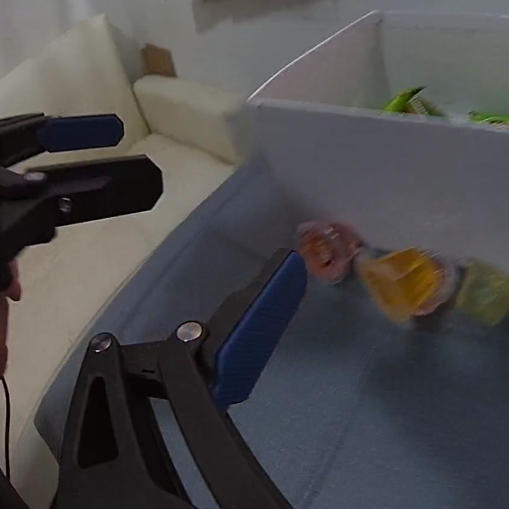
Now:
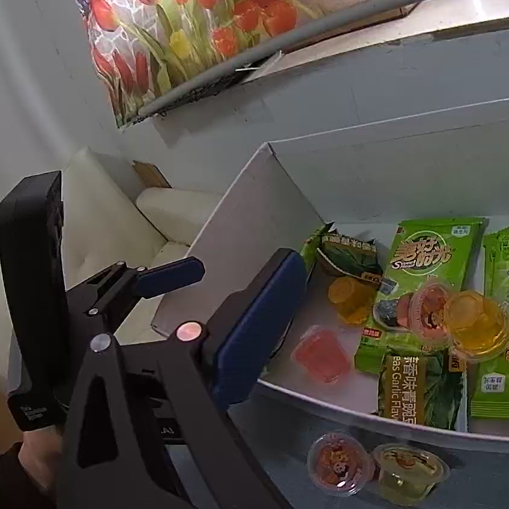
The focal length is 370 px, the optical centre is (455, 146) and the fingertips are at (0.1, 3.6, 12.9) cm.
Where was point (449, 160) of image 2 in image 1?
out of view
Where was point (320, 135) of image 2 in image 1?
[438, 15]
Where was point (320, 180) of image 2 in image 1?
[416, 56]
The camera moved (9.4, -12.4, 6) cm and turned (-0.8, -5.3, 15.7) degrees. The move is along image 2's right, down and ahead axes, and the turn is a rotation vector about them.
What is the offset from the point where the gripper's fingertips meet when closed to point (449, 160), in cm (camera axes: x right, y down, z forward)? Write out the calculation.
In image 1: out of view, so can't triangulate
Depth ≈ 28.8 cm
Right of the camera = (x − centre x) × depth ÷ focal length = (449 − 455) × 28.8 ÷ 370 = -0.5 cm
Down from the camera = (y − centre y) × depth ÷ focal length = (160 − 146) × 28.8 ÷ 370 = 1.1 cm
From the fingertips = (right, down, depth) − fingertips = (-0.5, 1.1, 28.8) − (0.1, 3.6, 12.9) = (-0.6, -2.5, 15.9) cm
Between the fingers? no
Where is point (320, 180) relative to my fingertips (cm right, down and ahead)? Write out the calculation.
In image 1: (416, 56)
Lens distortion: small
With the camera's turn undone = (416, 56) rotated by (0.8, 5.3, -15.7) degrees = (426, 61)
Shift in y = 61 − 180 = -119 px
Pixels from centre = 61 − 146 = -85 px
Depth = (focal length × move down − pixels from centre × move ahead) ÷ shift = (370 × (-12.4) − (-85) × 6) ÷ (-119) = (-4588 − (-510)) ÷ (-119) = -4078 ÷ (-119) = 34.3 cm
Right of the camera ≈ -13.2 cm
Down from the camera ≈ 3.3 cm
From the fingertips = (right, down, depth) − fingertips = (-13.2, 3.3, 34.3) − (0.1, 3.6, 12.9) = (-13.3, -0.3, 21.4) cm
Between the fingers? no
